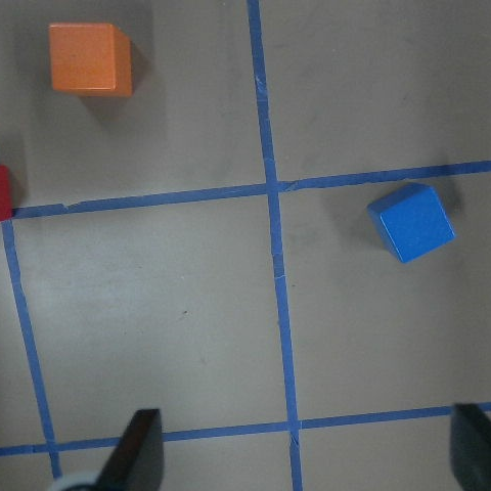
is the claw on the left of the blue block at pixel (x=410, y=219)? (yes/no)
yes

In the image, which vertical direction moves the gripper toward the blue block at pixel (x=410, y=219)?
up

